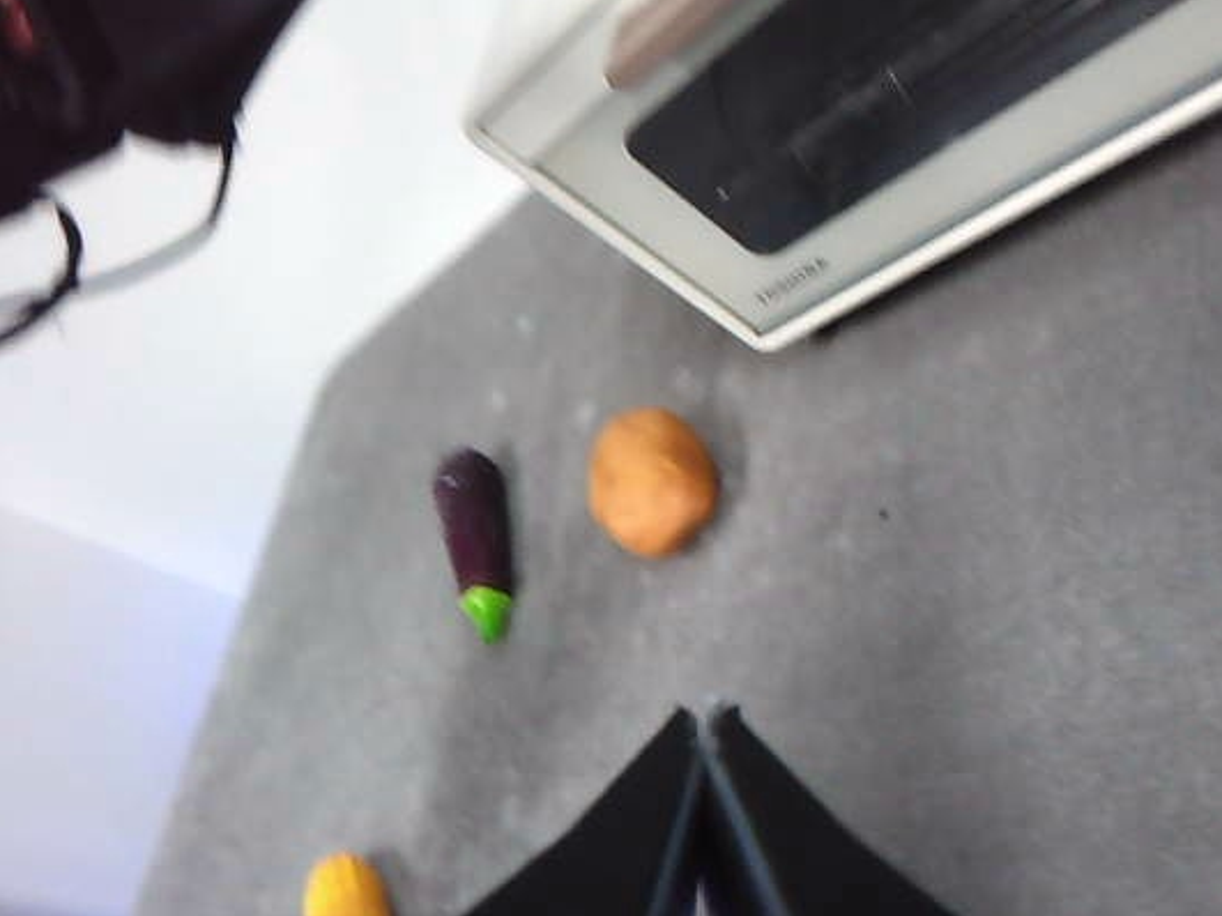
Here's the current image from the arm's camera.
(1) Judging by the image, how wide do you think the small purple eggplant at [477, 537] is, in m? Roughly is fine.
Solution: ~0.04 m.
(2) Judging from the image, how far is the orange-brown potato at [654, 479] from the small purple eggplant at [477, 537], in m? Roughly is fine.
Solution: ~0.19 m.
(3) Work out which of the small purple eggplant at [477, 537] and the cream TOSHIBA oven at [926, 120] is closer to the camera.
Solution: The cream TOSHIBA oven.
